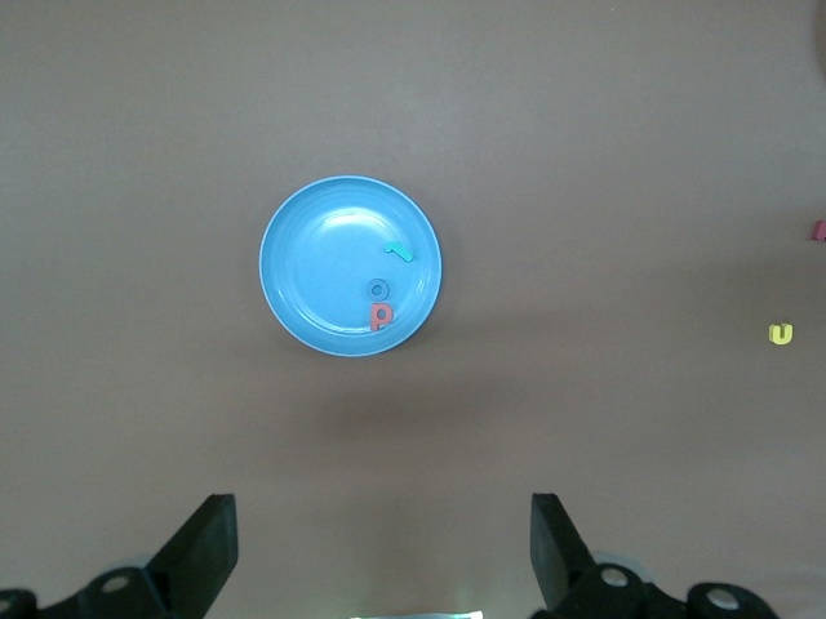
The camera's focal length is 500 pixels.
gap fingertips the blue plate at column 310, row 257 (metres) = 0.43
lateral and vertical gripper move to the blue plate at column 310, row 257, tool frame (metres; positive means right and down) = -0.11, -0.09
